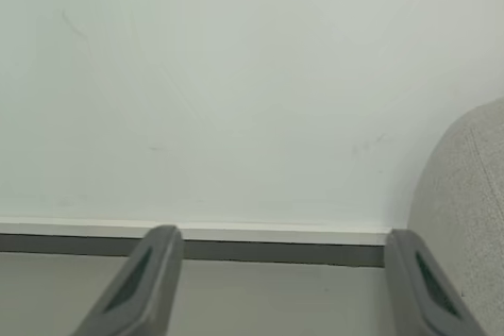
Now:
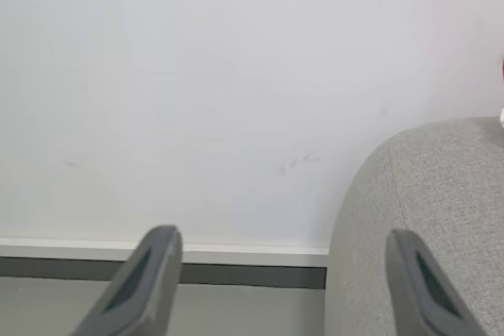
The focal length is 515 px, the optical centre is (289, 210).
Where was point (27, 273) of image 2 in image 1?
[116, 253]
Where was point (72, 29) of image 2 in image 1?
[162, 21]
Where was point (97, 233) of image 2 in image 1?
[181, 214]
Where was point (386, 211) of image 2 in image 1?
[470, 177]
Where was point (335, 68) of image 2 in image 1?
[410, 48]
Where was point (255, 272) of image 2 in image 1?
[330, 252]
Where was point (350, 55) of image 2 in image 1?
[425, 35]
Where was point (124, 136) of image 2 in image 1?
[208, 121]
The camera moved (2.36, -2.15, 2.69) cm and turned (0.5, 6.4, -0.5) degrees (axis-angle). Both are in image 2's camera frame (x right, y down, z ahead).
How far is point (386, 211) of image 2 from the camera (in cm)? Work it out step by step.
Same point in image 1: (470, 177)
Lens distortion: small
Corrected for the turn = (470, 177) rotated by (-0.5, -6.4, 0.5) degrees = (408, 184)
Disparity in y = 184 - 211 = -27 px
Pixels from centre = 184 - 210 = -26 px
Depth = (focal length * move down - pixels from centre * move ahead) / disparity = (515 * (-2.15) - (-26) * 2.69) / (-27) = (-1107.25 - (-69.94)) / (-27) = -1037.31 / (-27) = 38.4 cm
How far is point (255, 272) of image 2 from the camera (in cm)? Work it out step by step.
Same point in image 1: (330, 252)
Lens distortion: small
Corrected for the turn = (330, 252) rotated by (-0.5, -6.4, 0.5) degrees = (272, 257)
Disparity in x = 272 - 255 = 17 px
Pixels from centre = 272 - 289 = -17 px
Depth = (focal length * move right - pixels from centre * move ahead) / disparity = (515 * 2.36 - (-17) * 2.69) / 17 = (1215.4 - (-45.73)) / 17 = 1261.13 / 17 = 74.2 cm
